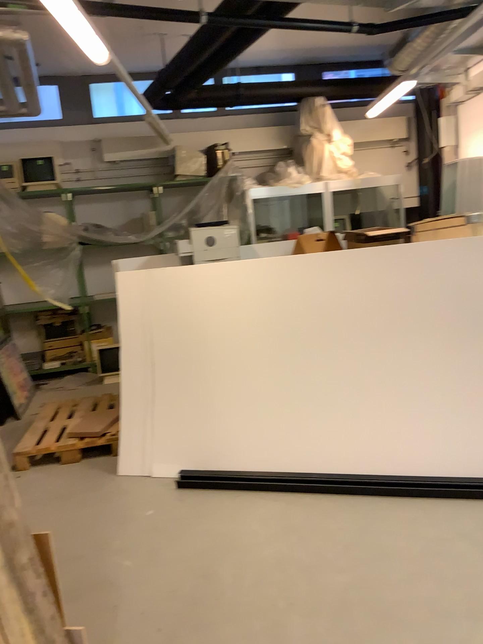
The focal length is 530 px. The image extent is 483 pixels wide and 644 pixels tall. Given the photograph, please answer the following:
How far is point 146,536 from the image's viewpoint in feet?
9.23

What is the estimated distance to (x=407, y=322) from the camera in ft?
10.3

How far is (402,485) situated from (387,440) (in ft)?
0.88

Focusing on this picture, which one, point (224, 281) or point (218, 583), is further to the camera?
point (224, 281)

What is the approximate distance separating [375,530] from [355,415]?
74 cm

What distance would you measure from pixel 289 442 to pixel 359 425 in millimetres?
452

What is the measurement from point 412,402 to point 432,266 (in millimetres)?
800

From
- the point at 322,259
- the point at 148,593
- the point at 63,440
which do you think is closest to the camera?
the point at 148,593

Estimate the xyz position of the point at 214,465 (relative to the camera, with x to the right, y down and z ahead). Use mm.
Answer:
(-173, 978, 3475)

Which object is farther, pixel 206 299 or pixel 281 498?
pixel 206 299

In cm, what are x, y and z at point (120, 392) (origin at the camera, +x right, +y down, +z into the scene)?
(-82, 53, 364)

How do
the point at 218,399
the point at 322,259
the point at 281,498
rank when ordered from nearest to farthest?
1. the point at 281,498
2. the point at 322,259
3. the point at 218,399

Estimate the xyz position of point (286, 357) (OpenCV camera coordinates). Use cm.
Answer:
(29, 27, 338)

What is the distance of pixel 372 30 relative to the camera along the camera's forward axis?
4.11 m

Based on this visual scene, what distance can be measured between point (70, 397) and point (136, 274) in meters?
1.87

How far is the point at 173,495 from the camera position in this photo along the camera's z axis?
10.6ft

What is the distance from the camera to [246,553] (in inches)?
102

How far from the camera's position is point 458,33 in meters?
3.82

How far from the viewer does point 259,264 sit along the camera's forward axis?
3420 mm

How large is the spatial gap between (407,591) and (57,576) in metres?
1.58

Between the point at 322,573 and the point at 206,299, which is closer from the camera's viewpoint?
the point at 322,573

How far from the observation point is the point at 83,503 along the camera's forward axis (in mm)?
3221

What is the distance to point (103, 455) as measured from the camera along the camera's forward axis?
13.0 ft
